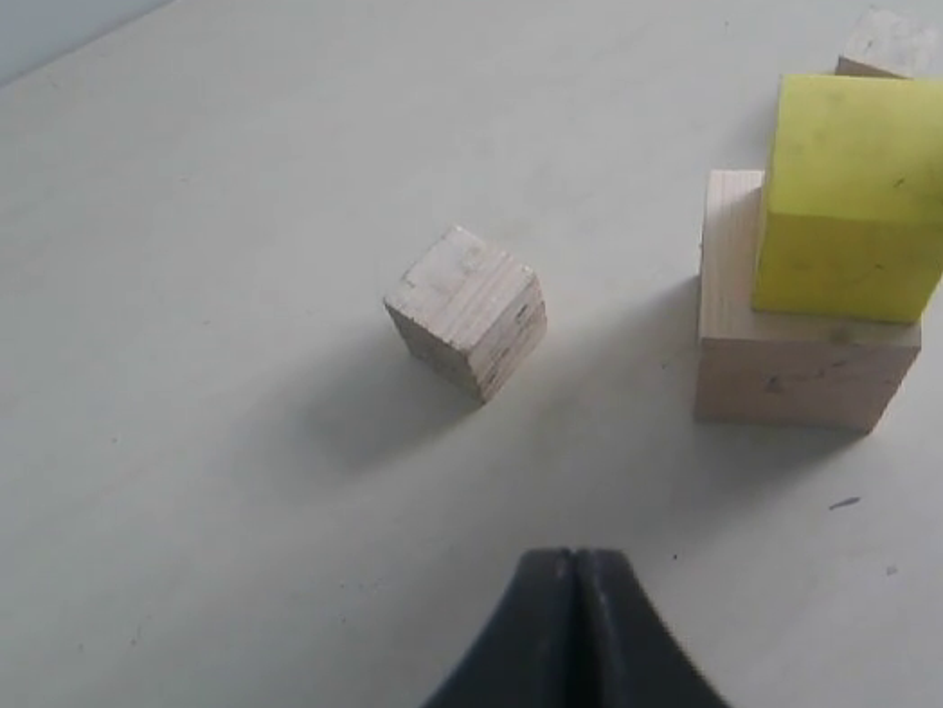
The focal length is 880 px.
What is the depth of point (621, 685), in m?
0.08
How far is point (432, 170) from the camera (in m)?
0.48
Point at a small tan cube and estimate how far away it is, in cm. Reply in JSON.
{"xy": [884, 42], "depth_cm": 43.9}
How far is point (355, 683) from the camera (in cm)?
36.5
